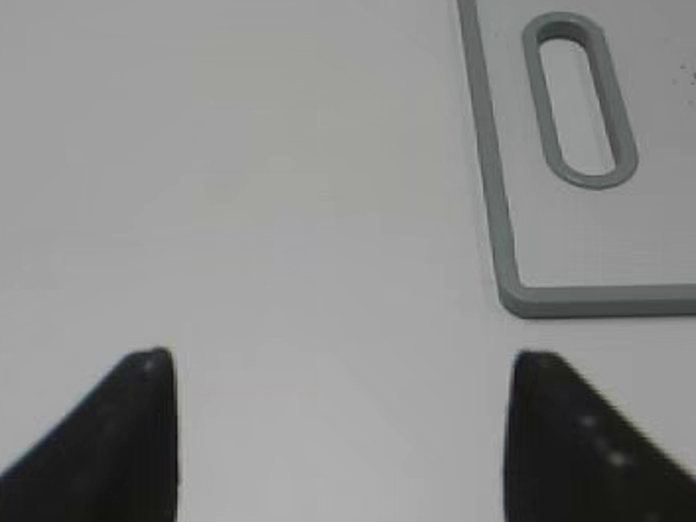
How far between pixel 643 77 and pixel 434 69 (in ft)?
0.324

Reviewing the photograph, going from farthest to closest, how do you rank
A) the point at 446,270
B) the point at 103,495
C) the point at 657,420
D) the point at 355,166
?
the point at 355,166, the point at 446,270, the point at 657,420, the point at 103,495

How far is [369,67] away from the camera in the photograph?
0.476 metres

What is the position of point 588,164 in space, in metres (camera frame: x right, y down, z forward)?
(0.108, -0.043, 0.434)

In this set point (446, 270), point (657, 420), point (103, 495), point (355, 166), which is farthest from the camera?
point (355, 166)

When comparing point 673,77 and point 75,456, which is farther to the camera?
point 673,77

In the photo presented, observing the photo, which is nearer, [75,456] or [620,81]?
[75,456]

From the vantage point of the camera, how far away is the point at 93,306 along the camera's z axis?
40.4 cm

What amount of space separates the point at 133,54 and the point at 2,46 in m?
0.070

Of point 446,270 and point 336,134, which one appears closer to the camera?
point 446,270

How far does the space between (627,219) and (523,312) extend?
64mm

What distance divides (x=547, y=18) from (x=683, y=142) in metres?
0.097

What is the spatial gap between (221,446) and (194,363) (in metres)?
0.037

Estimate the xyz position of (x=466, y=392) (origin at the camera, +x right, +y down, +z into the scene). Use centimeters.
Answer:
(4.5, 5.0, 37.6)

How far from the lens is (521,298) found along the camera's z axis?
39.1 centimetres

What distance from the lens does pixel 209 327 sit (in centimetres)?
39.6

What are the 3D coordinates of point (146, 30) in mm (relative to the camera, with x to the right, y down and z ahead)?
(-106, -121, 497)

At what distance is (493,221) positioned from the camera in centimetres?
41.5

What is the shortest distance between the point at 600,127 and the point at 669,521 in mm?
384

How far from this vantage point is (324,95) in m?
0.466

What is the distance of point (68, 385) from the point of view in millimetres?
384

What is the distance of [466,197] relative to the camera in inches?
16.86

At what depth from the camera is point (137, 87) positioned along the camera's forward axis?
474 mm
